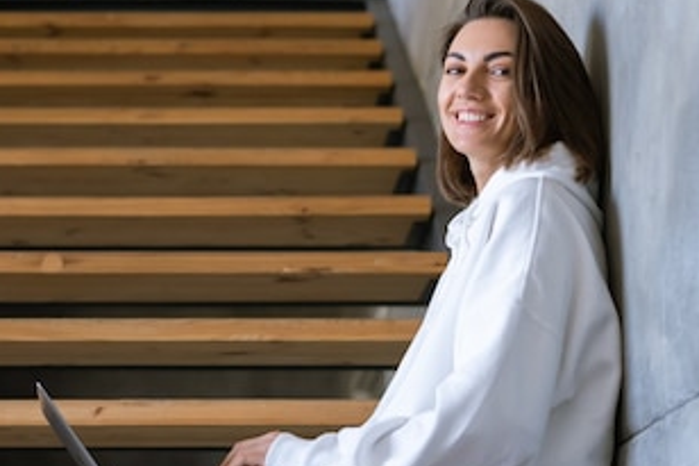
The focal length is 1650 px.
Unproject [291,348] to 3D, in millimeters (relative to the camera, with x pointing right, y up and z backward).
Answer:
(-93, -187, -2666)

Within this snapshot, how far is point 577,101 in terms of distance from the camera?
1887 mm

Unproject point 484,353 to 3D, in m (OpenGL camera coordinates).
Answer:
(0.13, -0.12, -1.61)

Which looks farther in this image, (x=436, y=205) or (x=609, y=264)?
(x=436, y=205)

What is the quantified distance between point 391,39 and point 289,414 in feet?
6.94

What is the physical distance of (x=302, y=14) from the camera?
15.1 ft

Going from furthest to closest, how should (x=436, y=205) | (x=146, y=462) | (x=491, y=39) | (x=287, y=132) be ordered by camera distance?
(x=146, y=462) > (x=287, y=132) > (x=436, y=205) > (x=491, y=39)

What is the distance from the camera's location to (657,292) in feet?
5.22

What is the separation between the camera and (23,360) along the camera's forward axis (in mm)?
2689

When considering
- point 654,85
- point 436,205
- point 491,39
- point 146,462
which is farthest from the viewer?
point 146,462

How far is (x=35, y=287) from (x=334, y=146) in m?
0.99

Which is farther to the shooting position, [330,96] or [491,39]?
[330,96]

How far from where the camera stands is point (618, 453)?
67.9 inches

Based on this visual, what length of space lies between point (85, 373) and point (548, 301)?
5287 millimetres

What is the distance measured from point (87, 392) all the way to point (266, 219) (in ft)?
12.1

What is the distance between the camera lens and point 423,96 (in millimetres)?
3796

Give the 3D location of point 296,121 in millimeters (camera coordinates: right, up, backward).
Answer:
(-117, 243, -3621)

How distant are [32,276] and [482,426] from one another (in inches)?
57.7

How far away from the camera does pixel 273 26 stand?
445 centimetres

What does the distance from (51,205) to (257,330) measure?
670 millimetres

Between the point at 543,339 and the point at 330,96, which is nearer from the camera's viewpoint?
the point at 543,339

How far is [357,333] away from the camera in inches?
104

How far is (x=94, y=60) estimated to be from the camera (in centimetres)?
415
